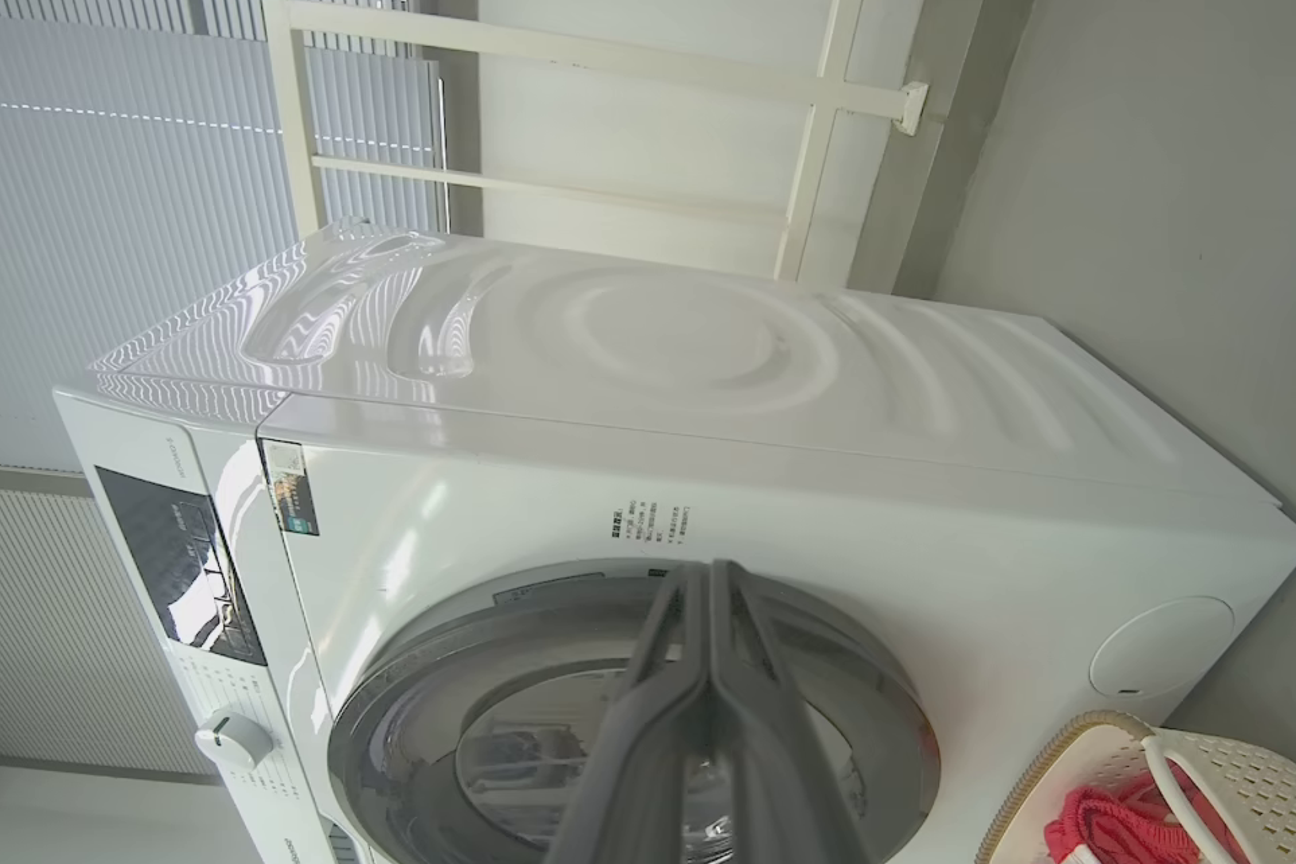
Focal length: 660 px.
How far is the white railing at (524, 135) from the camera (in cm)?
101.5
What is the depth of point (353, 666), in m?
0.475
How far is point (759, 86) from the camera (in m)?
1.020
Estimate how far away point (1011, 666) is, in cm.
48.0
